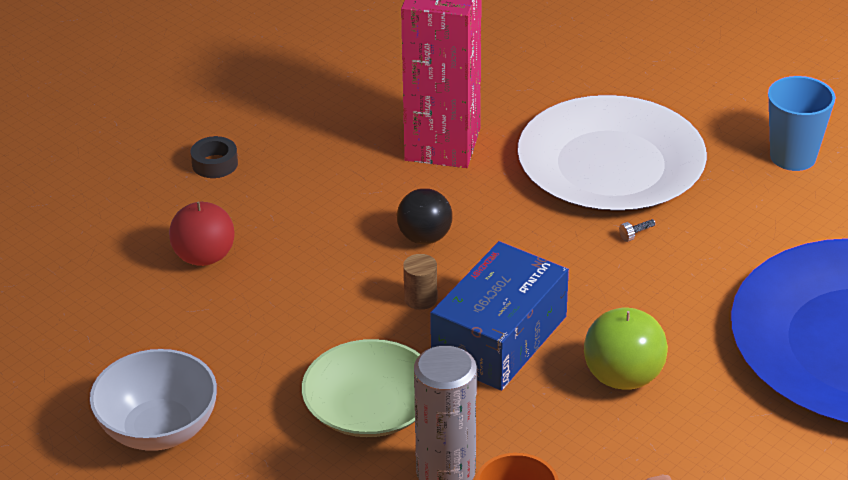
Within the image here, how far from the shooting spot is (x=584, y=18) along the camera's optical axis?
228.4cm

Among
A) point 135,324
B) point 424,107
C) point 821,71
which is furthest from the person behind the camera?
point 821,71

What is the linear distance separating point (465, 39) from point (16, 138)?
519 mm

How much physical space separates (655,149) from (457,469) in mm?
538

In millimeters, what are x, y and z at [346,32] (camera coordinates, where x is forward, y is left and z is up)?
(2267, 91, 242)

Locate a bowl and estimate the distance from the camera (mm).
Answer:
(154, 398), 1798 mm

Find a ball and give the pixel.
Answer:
[424,216]

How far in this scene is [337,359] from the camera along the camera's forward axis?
181.6cm

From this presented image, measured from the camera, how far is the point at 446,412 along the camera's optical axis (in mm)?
1643

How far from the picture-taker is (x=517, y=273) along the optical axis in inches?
72.43

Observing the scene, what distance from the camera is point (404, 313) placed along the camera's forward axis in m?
1.892

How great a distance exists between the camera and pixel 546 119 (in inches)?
82.78

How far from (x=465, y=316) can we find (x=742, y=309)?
0.275 metres

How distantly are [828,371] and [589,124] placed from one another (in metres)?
0.434

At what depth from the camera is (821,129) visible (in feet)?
6.633

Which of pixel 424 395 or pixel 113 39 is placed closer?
pixel 424 395

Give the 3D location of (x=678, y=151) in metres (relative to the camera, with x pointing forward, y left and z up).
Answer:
(2.068, -0.271, 0.094)

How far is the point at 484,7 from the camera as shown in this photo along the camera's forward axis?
2304 mm

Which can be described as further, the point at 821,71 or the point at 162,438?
the point at 821,71
